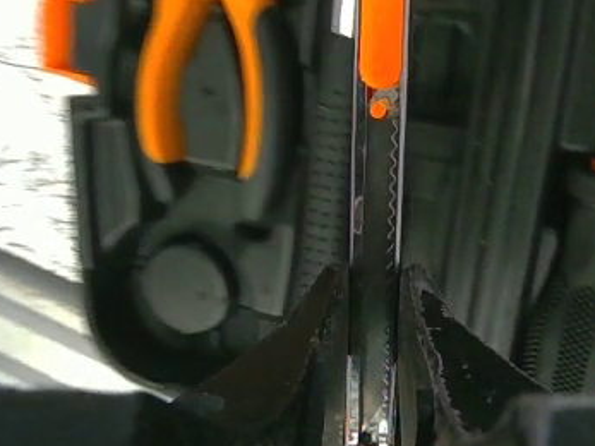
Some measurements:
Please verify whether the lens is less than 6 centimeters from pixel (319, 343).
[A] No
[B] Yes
A
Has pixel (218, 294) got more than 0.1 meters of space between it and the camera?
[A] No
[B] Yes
B
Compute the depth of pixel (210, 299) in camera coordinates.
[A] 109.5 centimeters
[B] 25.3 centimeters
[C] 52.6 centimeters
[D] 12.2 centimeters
B
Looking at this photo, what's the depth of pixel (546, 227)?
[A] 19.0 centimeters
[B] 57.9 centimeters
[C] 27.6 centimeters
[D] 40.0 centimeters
A
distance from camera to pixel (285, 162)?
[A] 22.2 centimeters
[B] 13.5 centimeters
A
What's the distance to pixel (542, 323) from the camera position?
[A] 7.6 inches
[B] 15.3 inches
A
